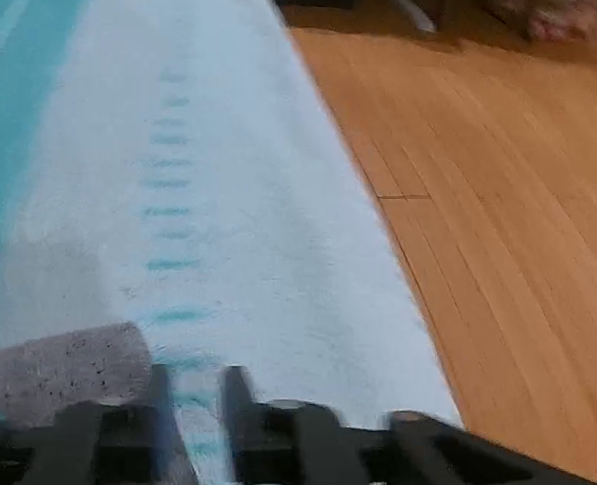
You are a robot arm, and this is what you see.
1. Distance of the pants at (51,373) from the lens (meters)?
Close to 0.147 meters.
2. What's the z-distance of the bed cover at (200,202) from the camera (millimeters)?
243 millimeters.
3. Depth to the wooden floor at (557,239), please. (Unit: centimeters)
Roughly 102.1 centimeters.
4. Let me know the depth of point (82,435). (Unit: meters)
I'd say 0.080 meters.
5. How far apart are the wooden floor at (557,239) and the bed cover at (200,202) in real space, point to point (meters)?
Around 0.961 meters.
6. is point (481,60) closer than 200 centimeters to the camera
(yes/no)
Yes
